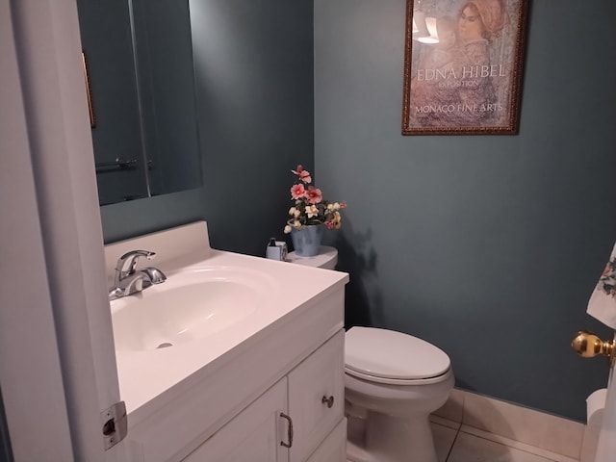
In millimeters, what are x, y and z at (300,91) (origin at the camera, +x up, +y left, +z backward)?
(594, 31, -1982)

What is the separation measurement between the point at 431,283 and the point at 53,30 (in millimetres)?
1780

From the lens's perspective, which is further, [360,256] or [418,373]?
[360,256]

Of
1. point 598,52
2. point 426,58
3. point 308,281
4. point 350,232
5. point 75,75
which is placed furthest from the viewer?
point 350,232

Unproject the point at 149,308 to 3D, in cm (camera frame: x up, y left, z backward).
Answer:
(-20, 41, -119)

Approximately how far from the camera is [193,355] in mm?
839

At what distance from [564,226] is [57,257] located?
1.69 metres

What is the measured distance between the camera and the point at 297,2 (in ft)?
6.20

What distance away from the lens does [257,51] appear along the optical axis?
5.61 ft

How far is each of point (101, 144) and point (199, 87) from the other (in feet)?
1.27

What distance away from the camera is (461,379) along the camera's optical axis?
6.56 ft

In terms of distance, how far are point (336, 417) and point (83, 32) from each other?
1.24 m

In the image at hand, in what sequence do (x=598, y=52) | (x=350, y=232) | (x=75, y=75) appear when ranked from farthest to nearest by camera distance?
(x=350, y=232) → (x=598, y=52) → (x=75, y=75)

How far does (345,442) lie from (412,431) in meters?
0.40

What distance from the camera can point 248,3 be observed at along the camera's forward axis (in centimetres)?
163

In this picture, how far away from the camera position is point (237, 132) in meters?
1.66

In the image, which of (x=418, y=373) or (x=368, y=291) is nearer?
(x=418, y=373)

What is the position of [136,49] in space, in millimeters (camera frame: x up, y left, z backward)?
(510, 483, -1306)

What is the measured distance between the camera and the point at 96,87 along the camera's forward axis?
1.22m

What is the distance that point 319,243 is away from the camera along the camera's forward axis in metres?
1.84

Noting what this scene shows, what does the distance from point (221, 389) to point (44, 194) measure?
57cm

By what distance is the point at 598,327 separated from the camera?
164 cm
